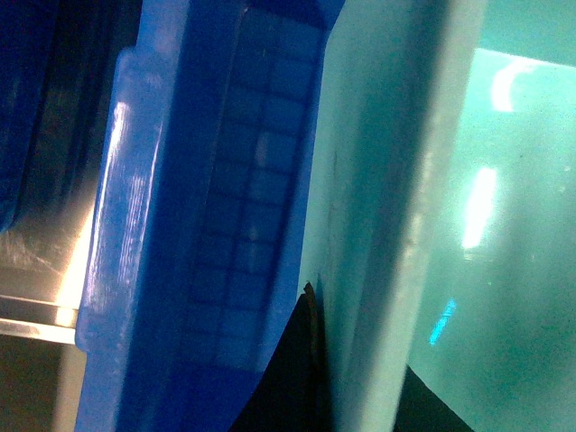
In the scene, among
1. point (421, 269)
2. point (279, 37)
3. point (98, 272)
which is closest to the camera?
point (421, 269)

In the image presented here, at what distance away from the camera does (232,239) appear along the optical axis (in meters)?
0.332

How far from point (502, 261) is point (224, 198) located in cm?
22.7

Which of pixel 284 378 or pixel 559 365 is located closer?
pixel 284 378

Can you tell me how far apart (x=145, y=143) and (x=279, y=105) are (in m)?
0.195

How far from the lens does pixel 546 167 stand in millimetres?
155

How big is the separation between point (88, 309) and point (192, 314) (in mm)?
198

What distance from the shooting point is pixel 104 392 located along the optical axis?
0.153m

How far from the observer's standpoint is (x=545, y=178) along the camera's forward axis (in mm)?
156

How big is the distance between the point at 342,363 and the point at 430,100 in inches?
1.81

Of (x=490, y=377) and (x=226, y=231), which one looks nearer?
(x=490, y=377)

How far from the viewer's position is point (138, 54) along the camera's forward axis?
0.458 ft

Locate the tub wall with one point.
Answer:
(377, 180)

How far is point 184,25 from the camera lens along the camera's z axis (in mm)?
143

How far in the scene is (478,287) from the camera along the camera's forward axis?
162 mm

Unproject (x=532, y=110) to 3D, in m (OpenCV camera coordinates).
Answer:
(0.106, -0.046, 0.157)

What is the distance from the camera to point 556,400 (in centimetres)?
15.1

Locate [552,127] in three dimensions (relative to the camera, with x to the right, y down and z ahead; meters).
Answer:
(0.114, -0.038, 0.156)
